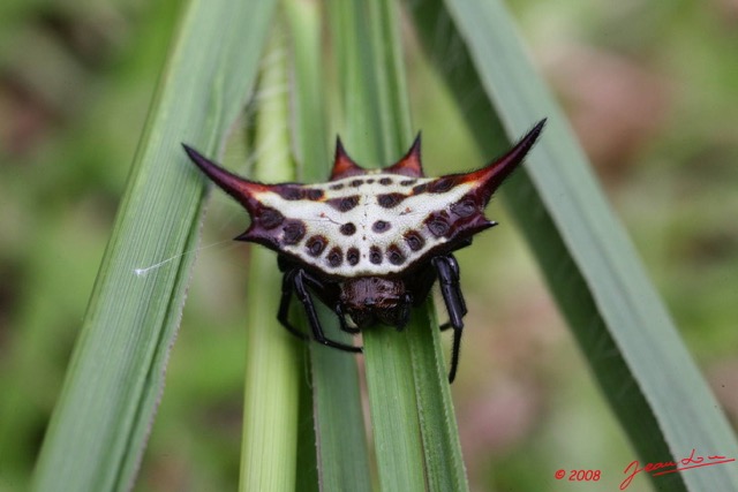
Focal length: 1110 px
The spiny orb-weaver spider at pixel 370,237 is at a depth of 0.043 m.
